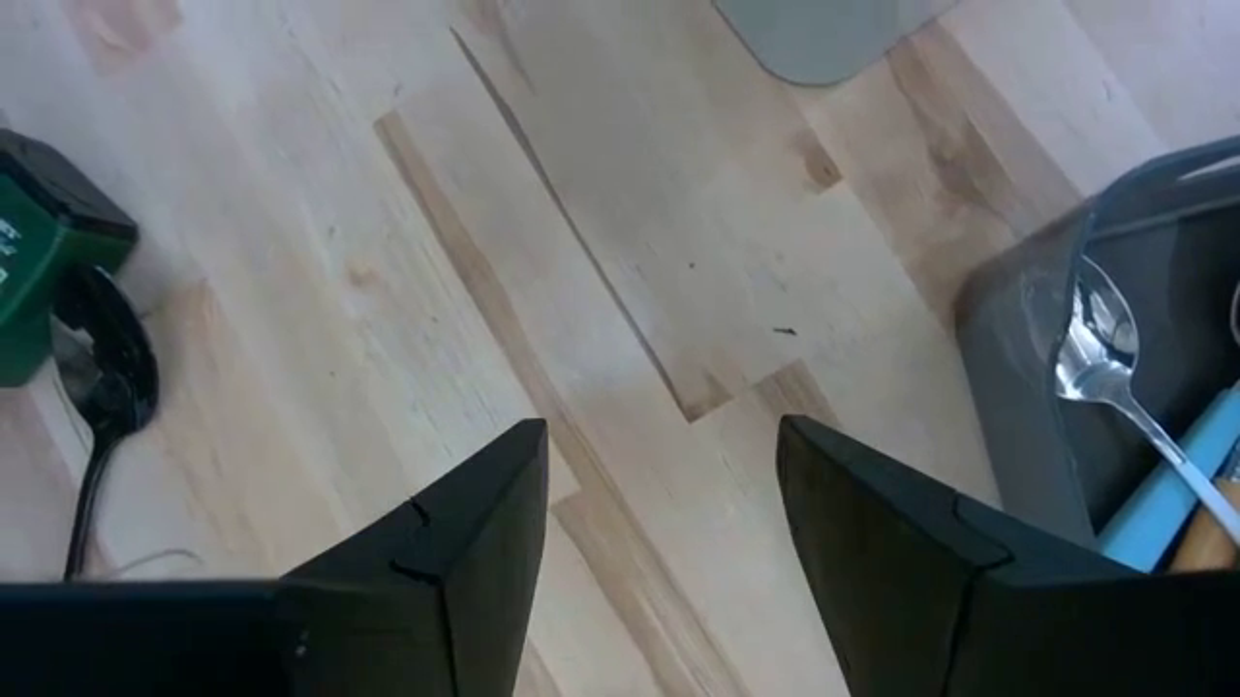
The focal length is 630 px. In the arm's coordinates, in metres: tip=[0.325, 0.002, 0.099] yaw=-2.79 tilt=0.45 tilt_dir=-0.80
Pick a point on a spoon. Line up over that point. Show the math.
Spoon: pixel (1095, 366)
Spot straight below the gripper: (708, 413)
Error right in the image ≈ 0.113 m
Error up in the image ≈ 0.016 m
Image right, in the arm's axes = (cos(yaw), sin(yaw)) = (cos(-2.79), sin(-2.79)) = (-0.939, -0.344)
Image up, in the arm's axes = (-sin(yaw), cos(yaw)) = (0.344, -0.939)
Move = error right · image right + error up · image up = 0.113 · (-0.939, -0.344) + 0.016 · (0.344, -0.939) = (-0.101, -0.054) m
Goal = tip + move = (0.325, 0.002) + (-0.101, -0.054) = (0.224, -0.052) m
Length of the move = √((-0.101)² + (-0.054)²) = 0.115 m
Lined up before moving (within 0.02 m)? 0.115 ≥ 0.02, so no
